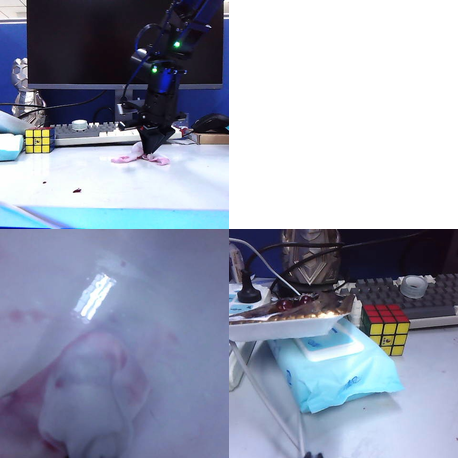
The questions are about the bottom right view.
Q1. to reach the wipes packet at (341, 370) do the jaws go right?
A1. yep

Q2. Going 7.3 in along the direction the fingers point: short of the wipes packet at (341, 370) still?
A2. nope

